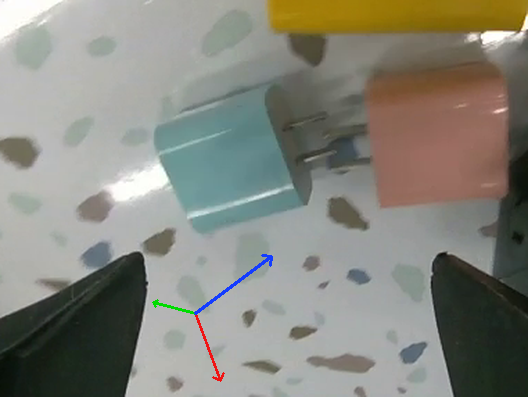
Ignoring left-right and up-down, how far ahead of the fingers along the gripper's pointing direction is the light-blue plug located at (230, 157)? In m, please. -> 0.044 m.
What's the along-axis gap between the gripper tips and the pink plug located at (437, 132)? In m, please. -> 0.041 m.
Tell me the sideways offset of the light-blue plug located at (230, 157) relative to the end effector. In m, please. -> 0.019 m to the left.
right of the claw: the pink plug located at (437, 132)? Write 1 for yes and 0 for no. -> 1
